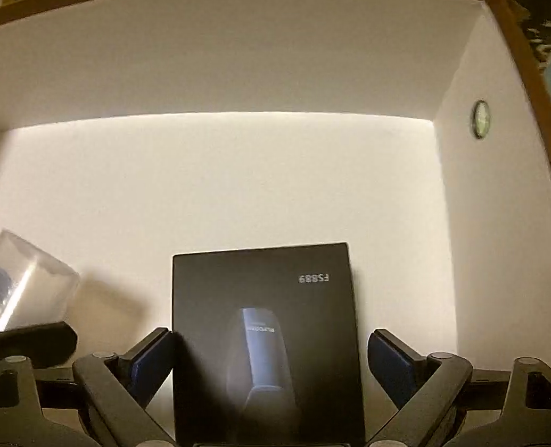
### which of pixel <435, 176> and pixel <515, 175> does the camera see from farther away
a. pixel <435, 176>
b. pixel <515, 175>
a

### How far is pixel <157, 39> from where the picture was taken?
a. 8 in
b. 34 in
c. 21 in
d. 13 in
a

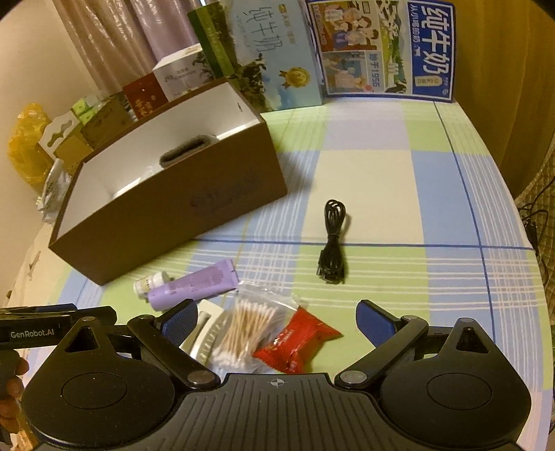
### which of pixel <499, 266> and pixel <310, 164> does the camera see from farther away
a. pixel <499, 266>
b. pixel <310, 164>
b

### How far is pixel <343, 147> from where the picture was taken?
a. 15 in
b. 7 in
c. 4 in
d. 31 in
a

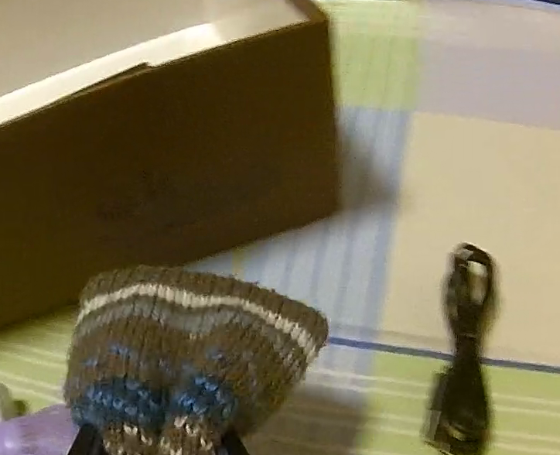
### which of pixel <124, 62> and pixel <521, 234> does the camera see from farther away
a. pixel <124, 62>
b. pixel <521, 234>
a

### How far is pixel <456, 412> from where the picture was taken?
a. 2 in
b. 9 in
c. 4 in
b

